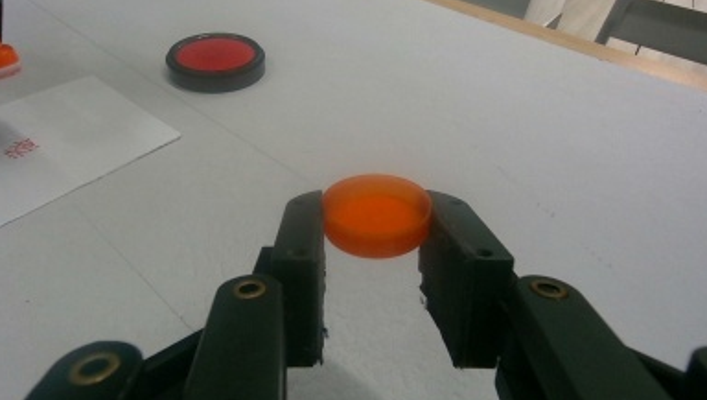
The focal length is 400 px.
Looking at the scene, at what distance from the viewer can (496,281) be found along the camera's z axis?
71 mm

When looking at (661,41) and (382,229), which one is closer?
(382,229)

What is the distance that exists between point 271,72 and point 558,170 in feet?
0.670

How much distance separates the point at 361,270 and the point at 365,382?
0.159 feet

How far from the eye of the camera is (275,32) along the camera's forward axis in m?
0.345

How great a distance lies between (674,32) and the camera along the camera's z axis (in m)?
1.308

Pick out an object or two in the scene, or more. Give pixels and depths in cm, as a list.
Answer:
- round orange cap (376, 212): 8.4 cm

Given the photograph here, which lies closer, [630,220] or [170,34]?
[630,220]

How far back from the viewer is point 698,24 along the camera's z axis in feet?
4.143

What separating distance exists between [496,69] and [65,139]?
0.308 metres

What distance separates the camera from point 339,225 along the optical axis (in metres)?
0.079

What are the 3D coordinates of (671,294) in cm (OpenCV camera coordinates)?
(14.0, 4.2, 18.1)

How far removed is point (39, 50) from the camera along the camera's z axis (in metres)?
0.288

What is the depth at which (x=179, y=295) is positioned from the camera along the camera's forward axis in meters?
0.158

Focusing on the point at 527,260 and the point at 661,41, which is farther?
the point at 661,41

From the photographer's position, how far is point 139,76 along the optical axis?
27.6cm

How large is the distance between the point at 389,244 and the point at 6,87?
30.3 cm

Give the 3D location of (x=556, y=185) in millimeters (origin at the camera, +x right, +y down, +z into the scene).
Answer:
(114, -8, 229)
